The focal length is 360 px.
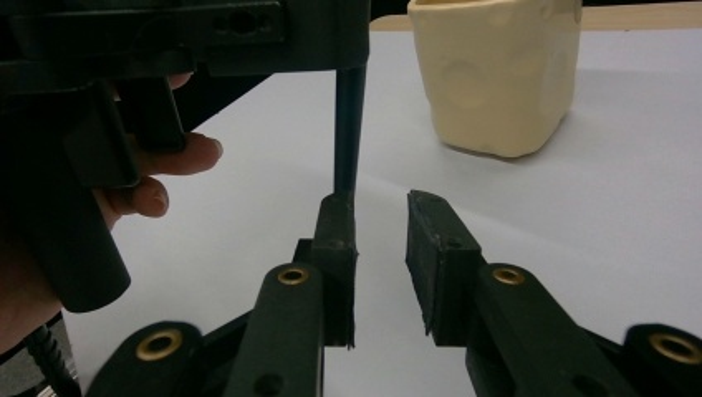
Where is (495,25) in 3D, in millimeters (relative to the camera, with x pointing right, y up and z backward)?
(76, 90, -186)

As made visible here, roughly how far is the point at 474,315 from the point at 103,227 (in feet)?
0.424

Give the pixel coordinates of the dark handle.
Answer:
[348,131]

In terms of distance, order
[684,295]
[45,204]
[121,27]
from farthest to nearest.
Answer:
[684,295], [45,204], [121,27]

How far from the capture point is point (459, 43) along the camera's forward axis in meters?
0.206

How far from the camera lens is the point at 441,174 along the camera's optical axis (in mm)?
266

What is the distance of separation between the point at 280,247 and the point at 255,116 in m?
0.239

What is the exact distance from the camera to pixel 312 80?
47.4 cm

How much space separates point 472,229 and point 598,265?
6.7cm

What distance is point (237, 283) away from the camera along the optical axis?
0.256m

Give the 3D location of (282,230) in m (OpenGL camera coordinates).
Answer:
(-0.053, -0.026, -0.281)

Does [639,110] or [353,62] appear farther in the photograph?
[639,110]

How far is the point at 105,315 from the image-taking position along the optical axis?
0.279m

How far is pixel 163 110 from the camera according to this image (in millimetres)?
121

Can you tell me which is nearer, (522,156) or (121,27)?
(121,27)

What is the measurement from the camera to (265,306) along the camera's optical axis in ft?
0.200

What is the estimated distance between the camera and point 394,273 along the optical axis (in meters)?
0.218

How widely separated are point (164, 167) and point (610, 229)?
0.219m
